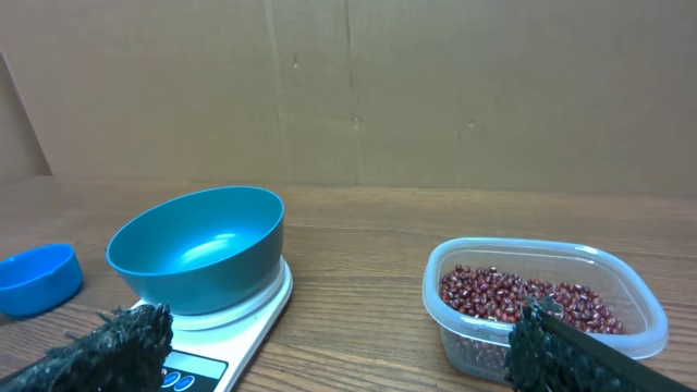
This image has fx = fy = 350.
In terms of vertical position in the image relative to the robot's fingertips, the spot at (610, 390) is further down.
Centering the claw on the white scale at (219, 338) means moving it 11.4 cm left and 17.8 cm down.
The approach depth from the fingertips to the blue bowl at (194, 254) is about 27.1 cm.
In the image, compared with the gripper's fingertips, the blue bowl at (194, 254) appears higher.
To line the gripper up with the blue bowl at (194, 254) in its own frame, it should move 17.7 cm left and 16.2 cm down.
